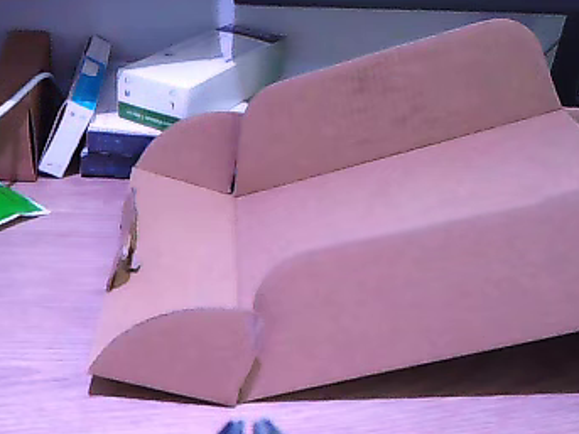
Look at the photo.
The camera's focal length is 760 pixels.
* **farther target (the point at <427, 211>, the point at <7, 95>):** the point at <7, 95>
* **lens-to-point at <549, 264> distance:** 28.9 centimetres
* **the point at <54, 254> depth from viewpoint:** 41.2 centimetres
